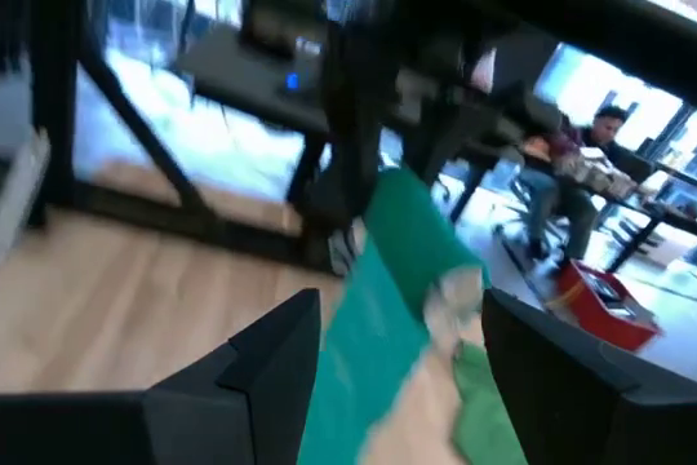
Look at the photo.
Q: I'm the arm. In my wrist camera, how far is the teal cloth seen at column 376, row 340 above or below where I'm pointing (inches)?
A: down by 1.9 in
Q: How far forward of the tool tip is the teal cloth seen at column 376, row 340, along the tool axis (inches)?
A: around 2.1 in
